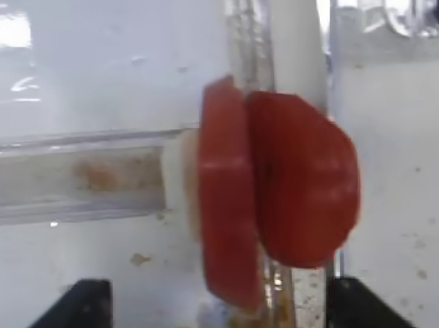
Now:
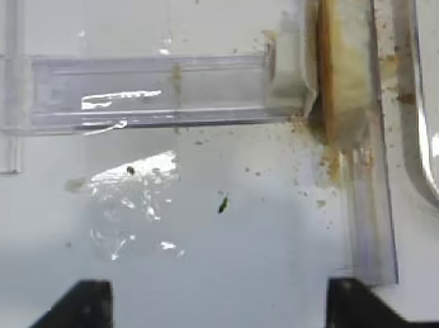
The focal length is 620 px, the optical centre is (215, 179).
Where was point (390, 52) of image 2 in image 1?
out of view
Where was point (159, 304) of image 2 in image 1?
out of view
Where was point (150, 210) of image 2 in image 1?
out of view
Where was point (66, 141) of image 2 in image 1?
out of view
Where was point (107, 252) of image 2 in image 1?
out of view
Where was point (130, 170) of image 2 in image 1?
out of view
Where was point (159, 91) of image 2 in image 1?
out of view
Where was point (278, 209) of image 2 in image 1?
out of view
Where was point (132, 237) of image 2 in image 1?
out of view
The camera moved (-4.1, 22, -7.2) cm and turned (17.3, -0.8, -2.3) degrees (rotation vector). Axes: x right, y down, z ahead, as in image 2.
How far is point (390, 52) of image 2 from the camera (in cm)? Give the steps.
Same point in image 1: out of view, so can't triangulate
Depth ≈ 31.4 cm
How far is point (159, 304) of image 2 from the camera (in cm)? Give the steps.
Same point in image 1: out of view, so can't triangulate
Depth ≈ 29.1 cm
